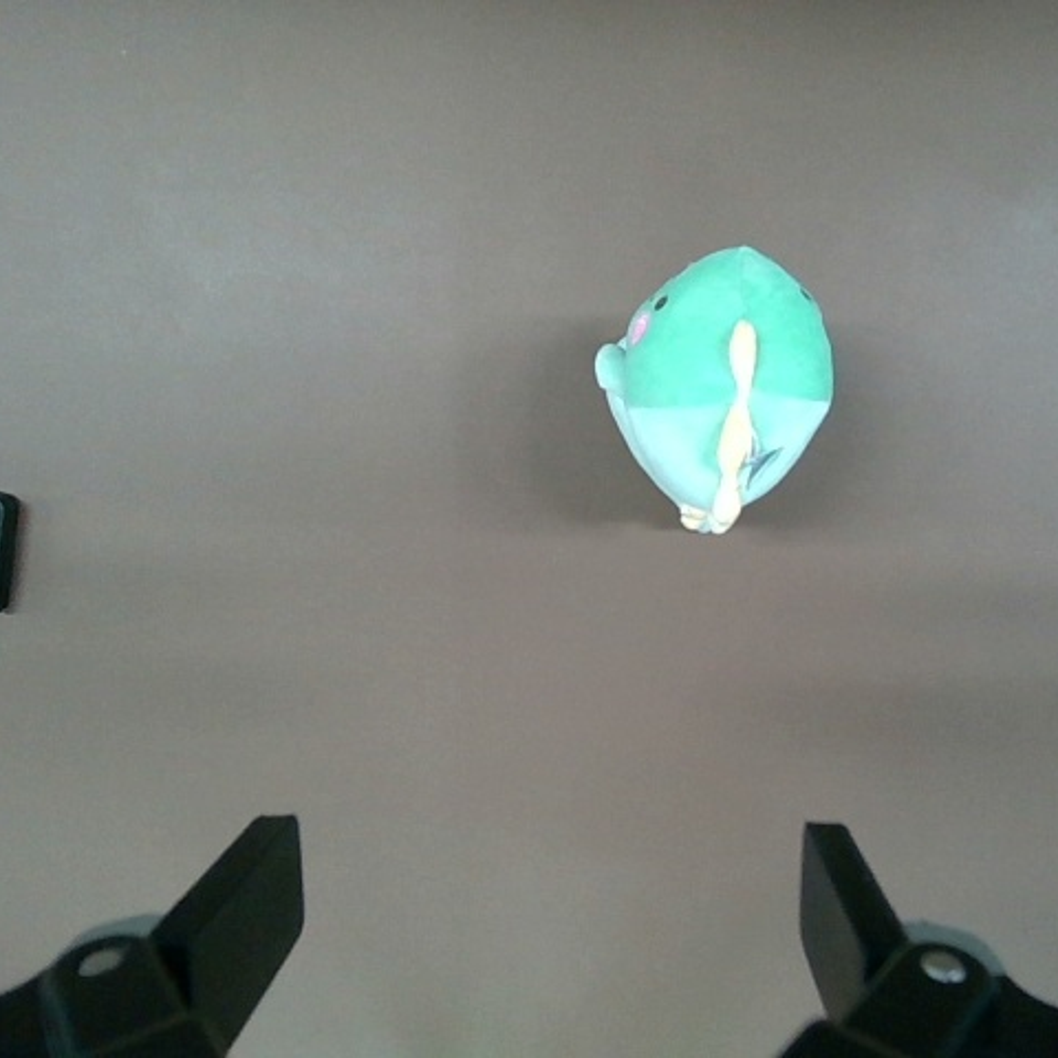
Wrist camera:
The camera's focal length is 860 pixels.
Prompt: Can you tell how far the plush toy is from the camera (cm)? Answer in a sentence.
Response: The plush toy sits about 38.6 cm away.

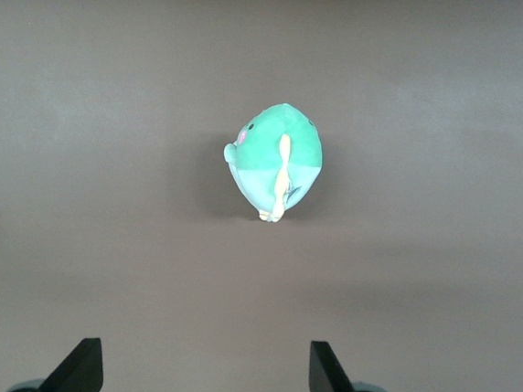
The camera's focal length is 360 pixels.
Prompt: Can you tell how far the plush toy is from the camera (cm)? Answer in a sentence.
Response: The plush toy sits about 38.7 cm away.

